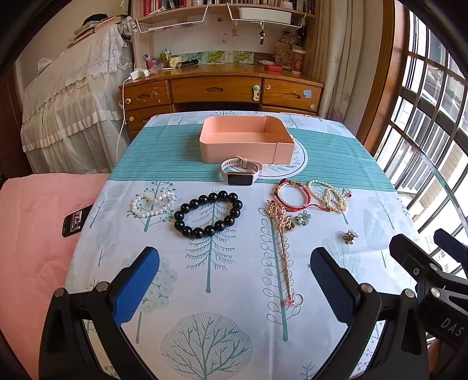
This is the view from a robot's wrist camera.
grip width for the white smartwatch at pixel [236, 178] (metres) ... 0.069
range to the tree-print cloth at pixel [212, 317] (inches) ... 6.6
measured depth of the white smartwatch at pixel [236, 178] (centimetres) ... 29.4
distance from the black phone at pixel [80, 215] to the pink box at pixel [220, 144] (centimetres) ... 47.8
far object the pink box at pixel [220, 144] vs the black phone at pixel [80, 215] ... black phone
